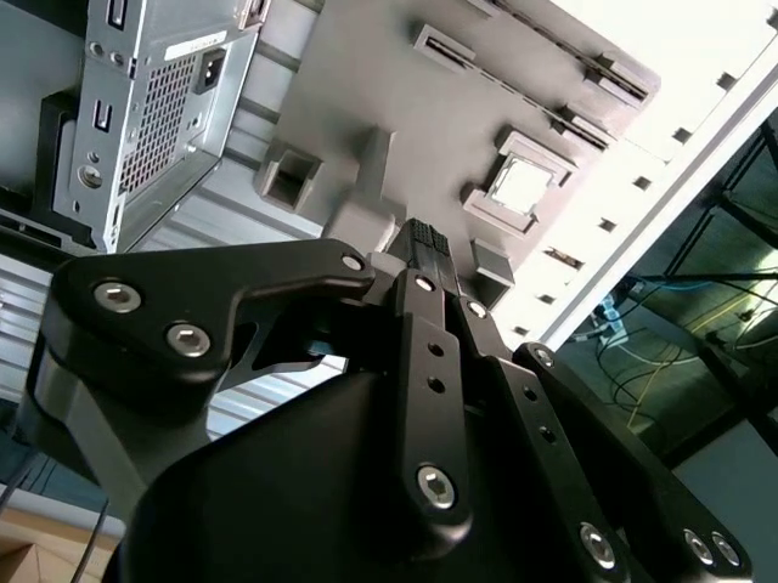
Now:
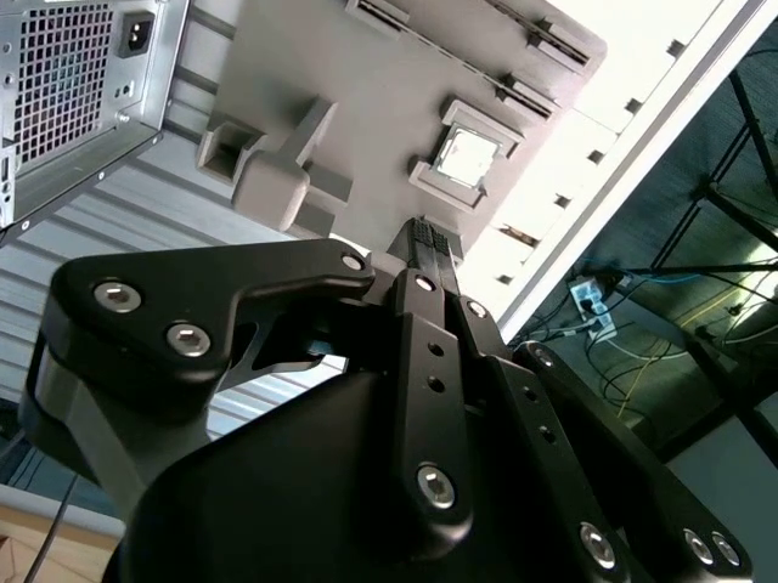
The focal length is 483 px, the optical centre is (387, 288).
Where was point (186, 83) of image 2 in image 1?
[247, 112]
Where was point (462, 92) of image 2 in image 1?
[518, 124]
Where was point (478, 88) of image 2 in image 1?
[534, 119]
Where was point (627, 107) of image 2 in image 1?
[675, 136]
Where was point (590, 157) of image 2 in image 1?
[636, 183]
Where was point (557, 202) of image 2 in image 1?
[602, 225]
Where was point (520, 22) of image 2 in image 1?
[580, 59]
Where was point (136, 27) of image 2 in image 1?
[210, 63]
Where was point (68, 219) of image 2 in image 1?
hidden
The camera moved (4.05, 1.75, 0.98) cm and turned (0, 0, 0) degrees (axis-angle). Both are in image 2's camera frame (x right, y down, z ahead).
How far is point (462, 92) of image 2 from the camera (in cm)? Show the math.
Same point in image 1: (518, 124)
Lens distortion: small
With the camera's turn undone = (518, 124) rotated by (0, 0, 0) degrees = (518, 124)
Shift in x = 518 - 462 = 56 px
Pixels from centre = 518 - 387 = 131 px
Depth = (focal length * move right - pixels from centre * move ahead) / shift = (483 * 4.05 - 131 * 0.98) / 56 = (1956.15 - 128.38) / 56 = 1827.77 / 56 = 32.6 cm
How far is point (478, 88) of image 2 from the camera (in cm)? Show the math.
Same point in image 1: (534, 119)
Lens distortion: small
With the camera's turn undone = (534, 119) rotated by (0, 0, 0) degrees = (534, 119)
Shift in x = 534 - 478 = 56 px
Pixels from centre = 534 - 387 = 147 px
Depth = (focal length * move right - pixels from centre * move ahead) / shift = (483 * 4.05 - 147 * 0.98) / 56 = (1956.15 - 144.06) / 56 = 1812.09 / 56 = 32.4 cm
